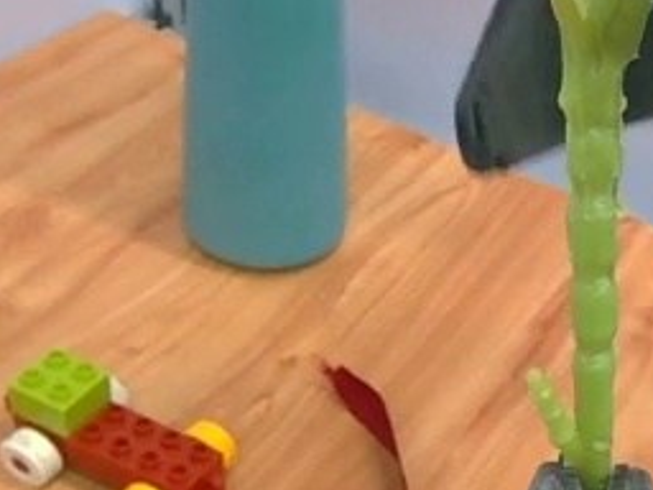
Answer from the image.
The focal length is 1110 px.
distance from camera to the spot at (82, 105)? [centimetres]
84.4 cm.

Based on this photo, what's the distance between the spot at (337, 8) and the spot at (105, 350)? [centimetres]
22.6 cm.

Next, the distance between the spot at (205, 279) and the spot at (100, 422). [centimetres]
15.4 cm.

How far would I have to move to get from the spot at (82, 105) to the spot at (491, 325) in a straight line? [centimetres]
34.2 cm.

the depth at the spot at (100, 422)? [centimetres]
56.5 cm.

